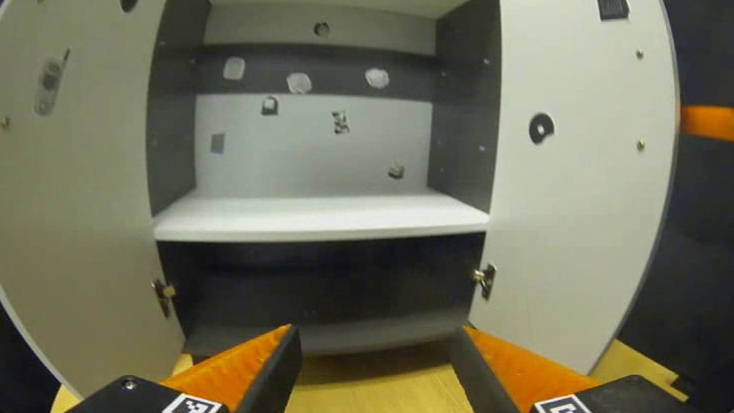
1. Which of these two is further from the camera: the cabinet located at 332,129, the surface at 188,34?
Between the surface at 188,34 and the cabinet located at 332,129, the one that lies farther from the camera is the cabinet located at 332,129.
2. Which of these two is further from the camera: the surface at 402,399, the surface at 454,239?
Between the surface at 454,239 and the surface at 402,399, the one that lies farther from the camera is the surface at 454,239.
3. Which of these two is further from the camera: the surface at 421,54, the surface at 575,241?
Between the surface at 575,241 and the surface at 421,54, the one that lies farther from the camera is the surface at 421,54.
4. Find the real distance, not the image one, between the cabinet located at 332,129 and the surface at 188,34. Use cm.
Between the cabinet located at 332,129 and the surface at 188,34, the distance is 34.6 cm.
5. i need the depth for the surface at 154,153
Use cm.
From the look of it, the surface at 154,153 is 35.2 cm from the camera.
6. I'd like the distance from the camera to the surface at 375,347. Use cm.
The photo places the surface at 375,347 at a depth of 38.4 cm.
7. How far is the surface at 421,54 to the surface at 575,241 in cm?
distance from the surface at 421,54 to the surface at 575,241 is roughly 53.6 cm
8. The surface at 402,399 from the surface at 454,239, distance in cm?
The segment joining the surface at 402,399 and the surface at 454,239 has a length of 30.2 cm.
